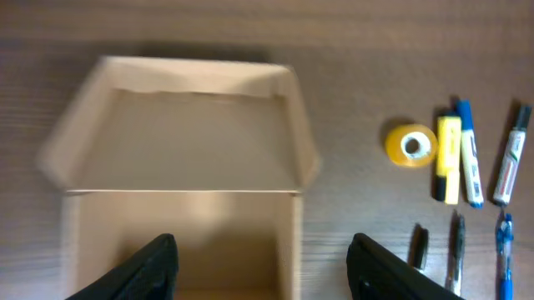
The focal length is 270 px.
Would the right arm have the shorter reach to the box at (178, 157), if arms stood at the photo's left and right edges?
no
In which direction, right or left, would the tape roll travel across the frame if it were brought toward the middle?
left
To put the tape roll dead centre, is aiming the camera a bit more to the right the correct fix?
yes
